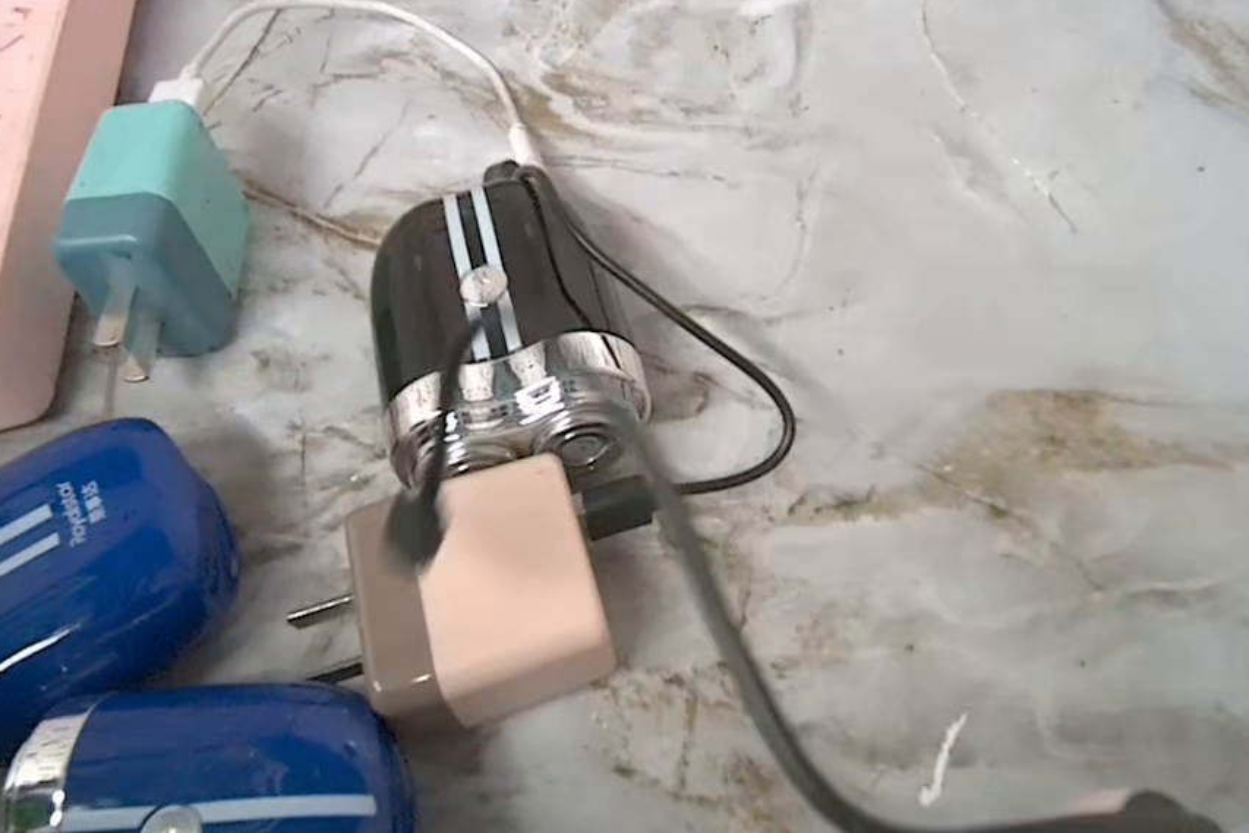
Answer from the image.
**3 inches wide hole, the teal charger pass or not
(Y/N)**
Y.

